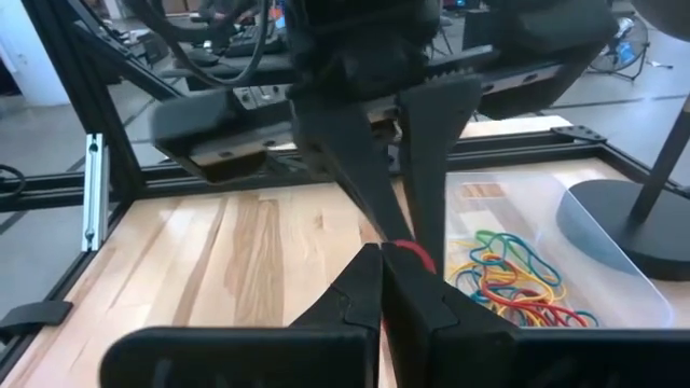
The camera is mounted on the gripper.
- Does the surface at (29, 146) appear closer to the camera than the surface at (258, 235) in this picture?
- no
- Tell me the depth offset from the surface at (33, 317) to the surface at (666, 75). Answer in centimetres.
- 304.6 cm
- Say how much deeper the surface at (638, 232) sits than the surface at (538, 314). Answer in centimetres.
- 6.7 cm
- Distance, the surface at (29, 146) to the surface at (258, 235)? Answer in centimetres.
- 318.4 cm
